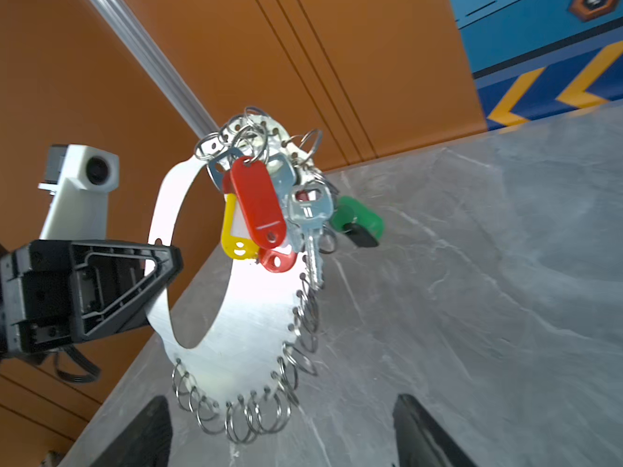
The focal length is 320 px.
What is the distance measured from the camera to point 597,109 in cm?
42.9

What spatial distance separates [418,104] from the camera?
565 mm

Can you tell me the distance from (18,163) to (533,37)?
0.861m

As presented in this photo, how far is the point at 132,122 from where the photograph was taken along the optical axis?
2.329ft

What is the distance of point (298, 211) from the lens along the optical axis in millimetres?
173

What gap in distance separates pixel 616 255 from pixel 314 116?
0.523 metres

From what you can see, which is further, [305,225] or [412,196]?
[412,196]

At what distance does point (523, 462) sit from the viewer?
24.2cm

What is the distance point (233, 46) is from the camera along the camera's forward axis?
0.640 m

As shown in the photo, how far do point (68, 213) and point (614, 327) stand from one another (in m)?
0.430

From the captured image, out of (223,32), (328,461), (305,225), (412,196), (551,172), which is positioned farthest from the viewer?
(223,32)

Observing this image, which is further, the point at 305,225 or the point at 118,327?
the point at 118,327

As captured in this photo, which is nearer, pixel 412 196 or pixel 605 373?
pixel 605 373

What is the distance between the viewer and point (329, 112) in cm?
65.5

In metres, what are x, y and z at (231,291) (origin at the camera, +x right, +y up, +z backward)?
(-0.051, -0.033, -0.193)

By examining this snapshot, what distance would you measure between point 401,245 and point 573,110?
29.7 cm

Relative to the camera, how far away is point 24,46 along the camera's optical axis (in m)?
0.560

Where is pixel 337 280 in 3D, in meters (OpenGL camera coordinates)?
(0.035, -0.064, -0.468)

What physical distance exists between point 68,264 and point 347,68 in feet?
1.721

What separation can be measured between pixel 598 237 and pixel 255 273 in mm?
327

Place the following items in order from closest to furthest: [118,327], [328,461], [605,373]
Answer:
[118,327]
[605,373]
[328,461]

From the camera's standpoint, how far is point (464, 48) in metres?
0.478

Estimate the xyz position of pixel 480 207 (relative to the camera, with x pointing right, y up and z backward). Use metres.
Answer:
(0.209, 0.031, -0.419)
